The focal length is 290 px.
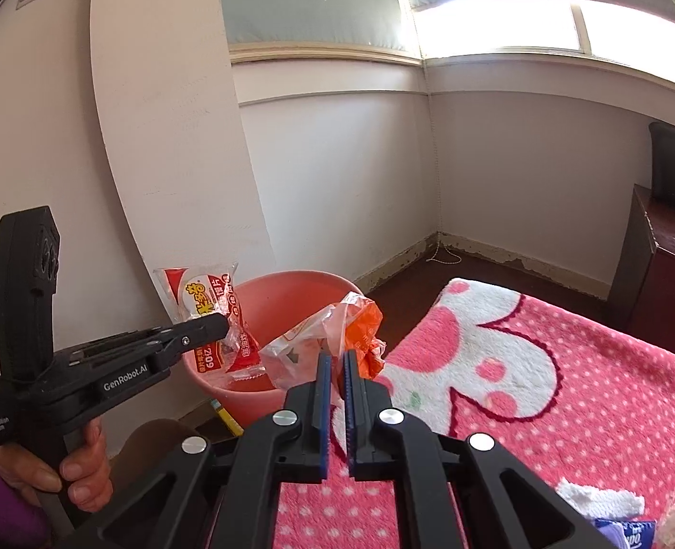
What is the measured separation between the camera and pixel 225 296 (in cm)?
21.3

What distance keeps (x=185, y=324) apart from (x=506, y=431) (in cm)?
26.3

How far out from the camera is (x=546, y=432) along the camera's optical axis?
17.8 cm

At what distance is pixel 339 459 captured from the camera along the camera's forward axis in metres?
0.200

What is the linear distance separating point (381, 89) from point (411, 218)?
61.9 cm

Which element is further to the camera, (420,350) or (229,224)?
(229,224)

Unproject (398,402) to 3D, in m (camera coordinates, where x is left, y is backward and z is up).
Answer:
(-0.055, -0.244, -0.115)

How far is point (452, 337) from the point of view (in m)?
0.296

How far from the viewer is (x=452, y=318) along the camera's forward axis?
312 mm

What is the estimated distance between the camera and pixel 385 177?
3.824 feet

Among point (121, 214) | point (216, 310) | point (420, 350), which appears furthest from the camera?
point (121, 214)

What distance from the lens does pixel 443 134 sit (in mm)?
1218

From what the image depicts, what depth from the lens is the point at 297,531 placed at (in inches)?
5.85

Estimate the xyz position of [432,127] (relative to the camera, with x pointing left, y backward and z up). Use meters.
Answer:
(-0.458, -1.240, 0.709)

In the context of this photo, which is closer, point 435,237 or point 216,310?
point 216,310

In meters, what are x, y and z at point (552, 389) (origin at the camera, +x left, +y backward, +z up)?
(-0.208, -0.212, -0.109)

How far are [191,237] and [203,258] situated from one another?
0.054 m

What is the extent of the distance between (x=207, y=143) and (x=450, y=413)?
1.883 ft

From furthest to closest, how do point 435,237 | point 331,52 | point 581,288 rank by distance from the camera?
point 435,237 > point 581,288 > point 331,52

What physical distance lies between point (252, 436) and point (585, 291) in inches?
57.45

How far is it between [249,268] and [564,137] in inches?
47.30

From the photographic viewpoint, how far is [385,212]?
1.230 metres
